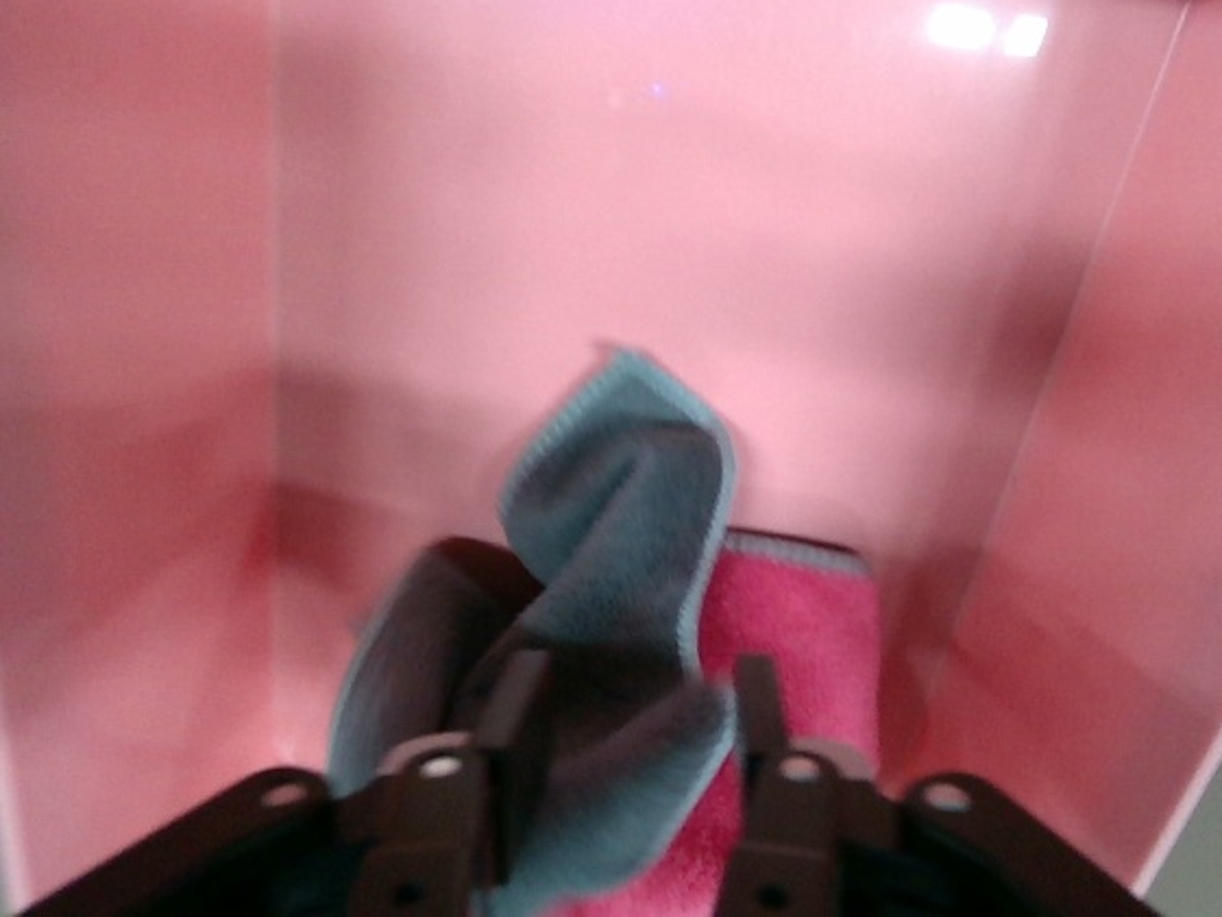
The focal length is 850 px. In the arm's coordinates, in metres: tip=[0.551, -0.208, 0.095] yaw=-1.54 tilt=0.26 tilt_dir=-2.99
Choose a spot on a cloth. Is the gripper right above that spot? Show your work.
Cloth: pixel (624, 528)
Going straight down, the gripper lands at: (647, 704)
Error right in the image ≈ -0.007 m
Error up in the image ≈ 0.008 m
Image right, in the arm's axes = (cos(yaw), sin(yaw)) = (cos(-1.54), sin(-1.54)) = (0.031, -1.000)
Image up, in the arm's axes = (-sin(yaw), cos(yaw)) = (1.000, 0.031)
Move = error right · image right + error up · image up = -0.007 · (0.031, -1.000) + 0.008 · (1.000, 0.031) = (0.008, 0.007) m
Goal = tip + move = (0.551, -0.208) + (0.008, 0.007) = (0.559, -0.201) m
Length of the move = √(0.008² + 0.007²) = 0.011 m
Lined up (within 0.02 m)? 0.011 < 0.02, so yes
